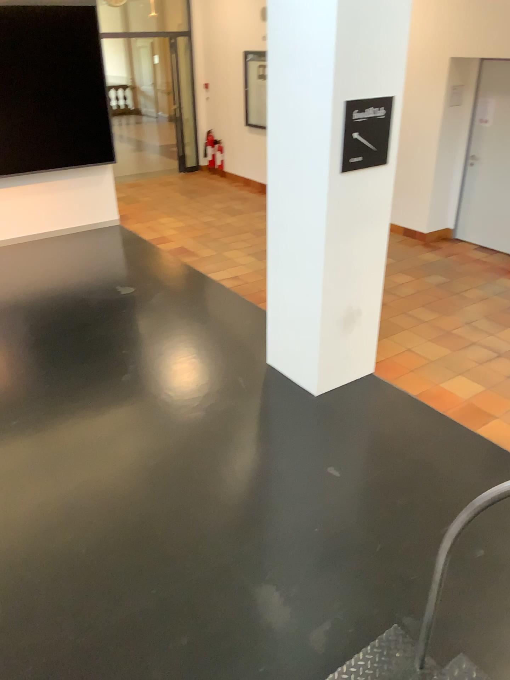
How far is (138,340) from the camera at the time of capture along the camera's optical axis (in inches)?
191

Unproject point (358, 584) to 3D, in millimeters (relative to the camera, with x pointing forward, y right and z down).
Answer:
(2680, 496, 1194)

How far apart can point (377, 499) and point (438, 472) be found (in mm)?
451

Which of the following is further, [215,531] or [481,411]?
[481,411]

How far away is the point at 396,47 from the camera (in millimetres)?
3273

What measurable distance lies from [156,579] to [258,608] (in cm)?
51

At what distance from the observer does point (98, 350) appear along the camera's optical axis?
4.69 meters

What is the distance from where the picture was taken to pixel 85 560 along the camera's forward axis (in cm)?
282

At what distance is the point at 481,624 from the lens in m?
2.51

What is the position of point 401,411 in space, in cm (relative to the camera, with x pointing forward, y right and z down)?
(393, 102, 55)

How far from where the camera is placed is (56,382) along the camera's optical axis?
14.0 feet

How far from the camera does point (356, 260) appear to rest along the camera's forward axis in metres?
3.79

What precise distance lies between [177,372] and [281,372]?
0.81 m

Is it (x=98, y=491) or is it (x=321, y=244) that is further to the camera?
(x=321, y=244)

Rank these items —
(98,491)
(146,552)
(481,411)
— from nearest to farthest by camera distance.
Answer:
(146,552) → (98,491) → (481,411)

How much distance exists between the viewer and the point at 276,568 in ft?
9.09

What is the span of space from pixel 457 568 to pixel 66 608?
1877 mm

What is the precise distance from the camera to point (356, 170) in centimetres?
347

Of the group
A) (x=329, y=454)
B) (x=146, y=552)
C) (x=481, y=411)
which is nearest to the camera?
(x=146, y=552)

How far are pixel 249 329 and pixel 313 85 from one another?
2.25 m

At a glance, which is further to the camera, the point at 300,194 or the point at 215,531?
the point at 300,194

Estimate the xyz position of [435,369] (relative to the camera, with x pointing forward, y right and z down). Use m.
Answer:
(4.41, 1.42, 0.29)

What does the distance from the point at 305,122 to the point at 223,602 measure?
2.69 m
